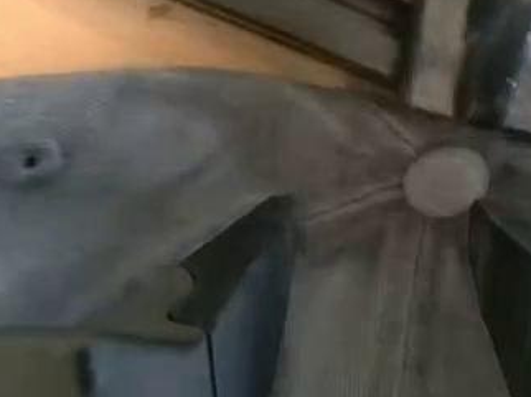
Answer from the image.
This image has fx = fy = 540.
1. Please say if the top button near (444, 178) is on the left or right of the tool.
Easy: right.
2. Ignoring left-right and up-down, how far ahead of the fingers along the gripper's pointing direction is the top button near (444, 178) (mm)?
10mm forward.
